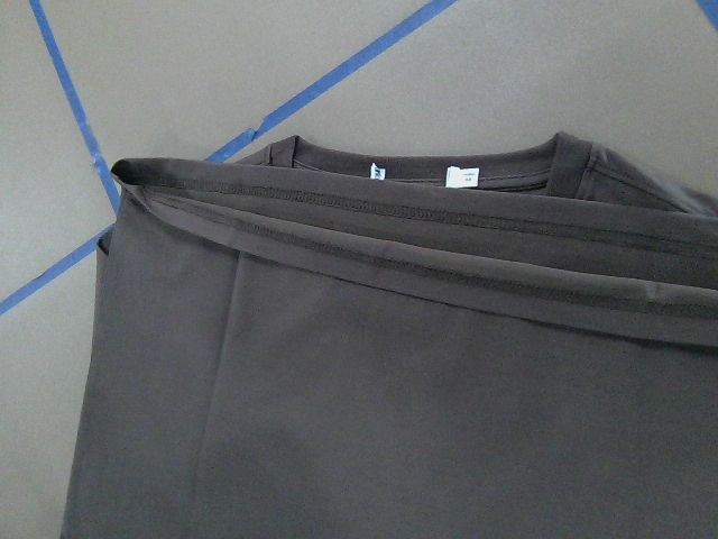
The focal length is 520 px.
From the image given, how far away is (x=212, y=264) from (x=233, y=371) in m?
0.077

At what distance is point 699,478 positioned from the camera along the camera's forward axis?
267 millimetres

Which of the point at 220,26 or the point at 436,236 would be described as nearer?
the point at 436,236

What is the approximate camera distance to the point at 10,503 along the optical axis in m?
0.421

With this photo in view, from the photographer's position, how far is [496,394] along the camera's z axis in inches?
11.87

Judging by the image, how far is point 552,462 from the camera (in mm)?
290

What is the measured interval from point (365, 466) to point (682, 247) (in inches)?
8.68

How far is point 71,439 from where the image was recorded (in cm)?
40.4

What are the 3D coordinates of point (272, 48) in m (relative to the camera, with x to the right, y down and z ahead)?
(-0.062, -0.154, 0.365)

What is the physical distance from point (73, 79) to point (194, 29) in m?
0.120

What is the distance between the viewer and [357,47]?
0.345 m

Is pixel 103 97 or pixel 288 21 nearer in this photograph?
pixel 288 21

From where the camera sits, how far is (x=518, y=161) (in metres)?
0.306

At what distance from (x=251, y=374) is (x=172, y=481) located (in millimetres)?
100

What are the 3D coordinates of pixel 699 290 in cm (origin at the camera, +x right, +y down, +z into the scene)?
(17.4, 1.2, 26.6)

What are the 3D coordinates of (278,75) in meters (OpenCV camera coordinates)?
(-0.057, -0.134, 0.362)

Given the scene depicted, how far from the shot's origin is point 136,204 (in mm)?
395

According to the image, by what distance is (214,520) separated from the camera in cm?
35.4

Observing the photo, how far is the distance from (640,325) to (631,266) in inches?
1.25

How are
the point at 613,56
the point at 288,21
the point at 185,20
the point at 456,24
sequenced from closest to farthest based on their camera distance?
the point at 613,56, the point at 456,24, the point at 288,21, the point at 185,20

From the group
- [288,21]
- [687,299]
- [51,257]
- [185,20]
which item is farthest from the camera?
[51,257]

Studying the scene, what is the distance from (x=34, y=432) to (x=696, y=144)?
506mm

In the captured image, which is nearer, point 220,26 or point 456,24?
point 456,24
